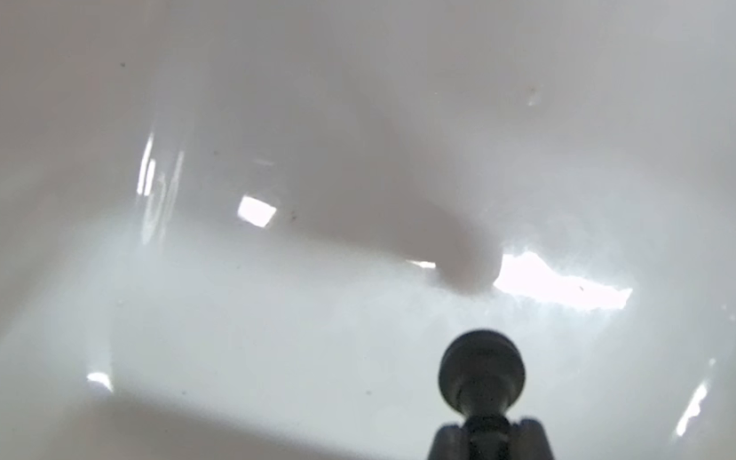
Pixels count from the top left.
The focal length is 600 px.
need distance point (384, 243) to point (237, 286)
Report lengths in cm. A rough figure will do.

about 3 cm

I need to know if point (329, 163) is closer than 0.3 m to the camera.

yes

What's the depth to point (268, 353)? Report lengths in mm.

about 141 mm

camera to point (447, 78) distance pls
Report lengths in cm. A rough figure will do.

about 11 cm

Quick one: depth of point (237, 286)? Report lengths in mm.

about 134 mm

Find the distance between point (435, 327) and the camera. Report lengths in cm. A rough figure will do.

about 13 cm

